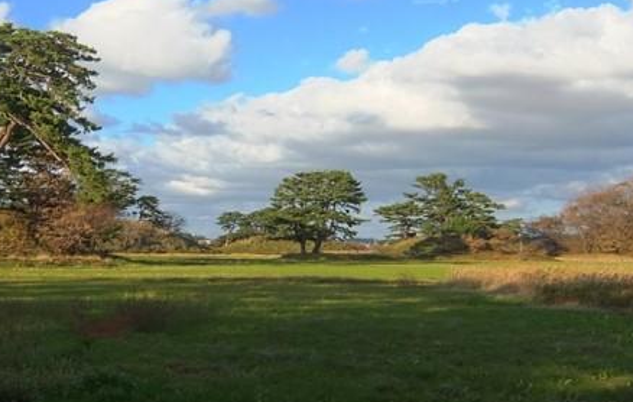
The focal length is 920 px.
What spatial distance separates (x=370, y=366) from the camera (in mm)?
18258

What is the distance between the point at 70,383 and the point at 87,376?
0.49 metres

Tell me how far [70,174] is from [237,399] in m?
53.2

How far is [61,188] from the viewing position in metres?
68.4

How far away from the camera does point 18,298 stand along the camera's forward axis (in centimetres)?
3191

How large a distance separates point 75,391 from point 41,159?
5748cm

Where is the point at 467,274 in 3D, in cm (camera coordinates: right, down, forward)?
(848, 409, 5409)

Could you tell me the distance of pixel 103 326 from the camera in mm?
23361

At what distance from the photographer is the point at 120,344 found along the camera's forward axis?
20.5 metres

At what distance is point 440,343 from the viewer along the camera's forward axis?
22.6 meters

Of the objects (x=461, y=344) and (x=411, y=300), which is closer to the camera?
(x=461, y=344)

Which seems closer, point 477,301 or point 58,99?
point 477,301

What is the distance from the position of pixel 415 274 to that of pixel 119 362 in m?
46.9

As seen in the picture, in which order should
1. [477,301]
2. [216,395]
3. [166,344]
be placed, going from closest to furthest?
[216,395] < [166,344] < [477,301]

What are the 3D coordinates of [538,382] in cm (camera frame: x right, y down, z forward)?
(387, 318, 1705)

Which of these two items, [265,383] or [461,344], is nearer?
[265,383]

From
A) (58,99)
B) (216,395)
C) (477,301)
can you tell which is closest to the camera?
(216,395)

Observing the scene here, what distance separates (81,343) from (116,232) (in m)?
53.3

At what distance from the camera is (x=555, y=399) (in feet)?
50.2

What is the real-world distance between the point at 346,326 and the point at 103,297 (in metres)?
11.5

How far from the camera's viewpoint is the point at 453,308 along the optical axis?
3323 centimetres

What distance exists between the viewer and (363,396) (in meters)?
14.8

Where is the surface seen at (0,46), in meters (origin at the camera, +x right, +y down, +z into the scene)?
(-23.99, -11.64, 67.07)
